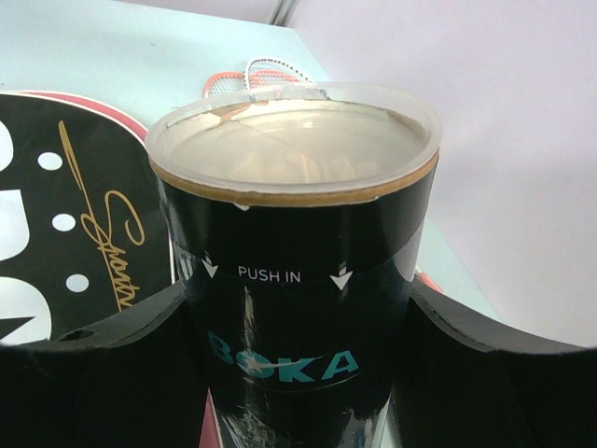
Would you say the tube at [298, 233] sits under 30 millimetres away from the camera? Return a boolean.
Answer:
False
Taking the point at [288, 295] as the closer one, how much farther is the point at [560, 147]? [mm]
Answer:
The point at [560, 147] sits 460 millimetres further back.
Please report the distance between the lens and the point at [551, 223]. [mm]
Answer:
Looks like 554 millimetres.
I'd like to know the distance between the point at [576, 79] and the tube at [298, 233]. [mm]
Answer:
611 millimetres
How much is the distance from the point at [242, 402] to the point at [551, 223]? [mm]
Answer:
Roughly 614 millimetres.
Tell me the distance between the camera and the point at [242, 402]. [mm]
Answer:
I'd say 88 millimetres.
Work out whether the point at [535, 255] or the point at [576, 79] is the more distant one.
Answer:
The point at [535, 255] is the farther one.
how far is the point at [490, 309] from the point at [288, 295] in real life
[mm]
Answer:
I'd say 681 millimetres.
